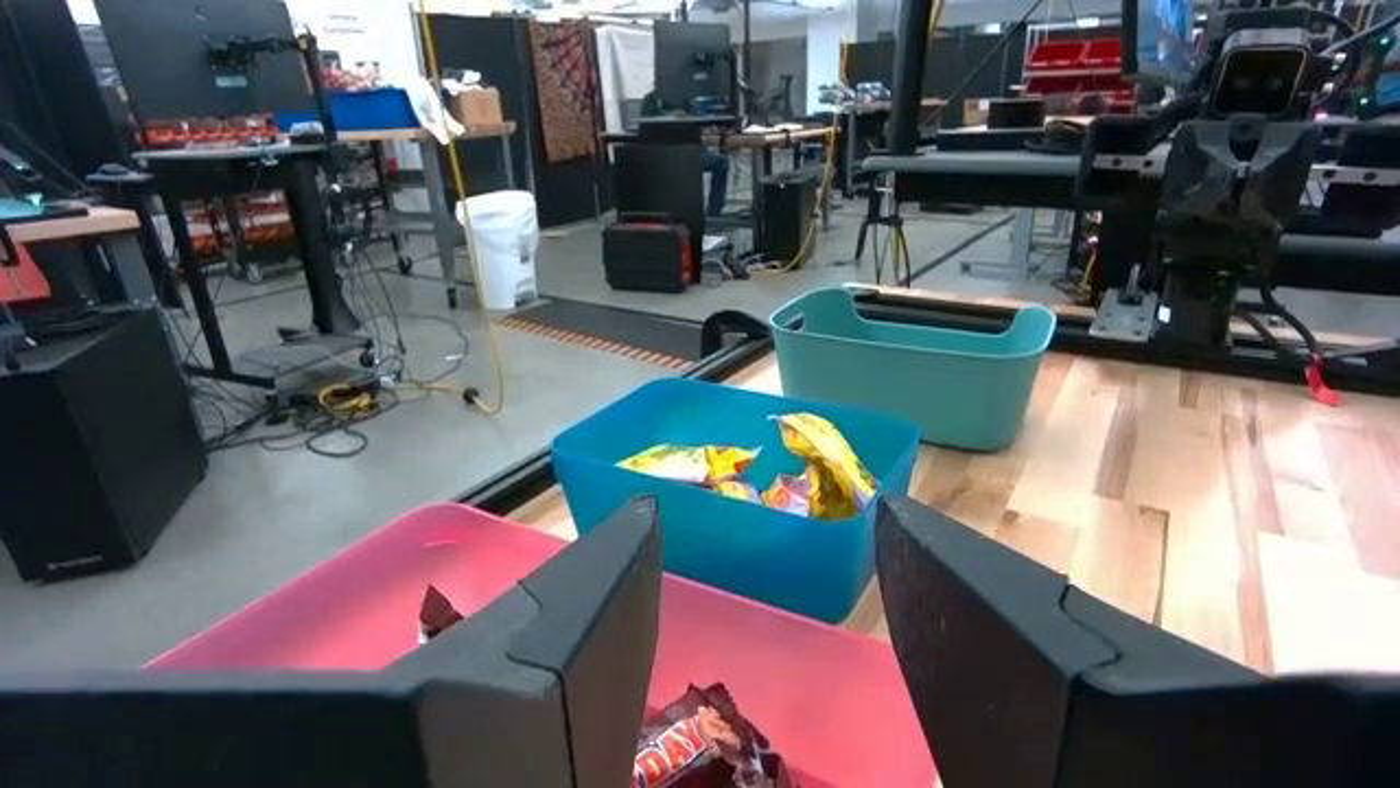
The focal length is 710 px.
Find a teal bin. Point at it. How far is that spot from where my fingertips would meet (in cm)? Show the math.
Where the fingertips would meet: at (771, 524), depth ≈ 11.0 cm
Teal bin: at (946, 379), depth ≈ 48.5 cm
Forward = object depth - fingertip depth = 48.5 - 11.0 = 37.5 cm
Right of the fingertips ≈ 15.4 cm
Down from the fingertips ≈ -3.3 cm
Straight-line distance = sqrt(forward^2 + right^2 + down^2) = sqrt(37.5^2 + 15.4^2 + (-3.3)^2) = 40.7 cm
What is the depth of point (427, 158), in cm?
375.6
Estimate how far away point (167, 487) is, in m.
2.105
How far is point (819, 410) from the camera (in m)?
0.435
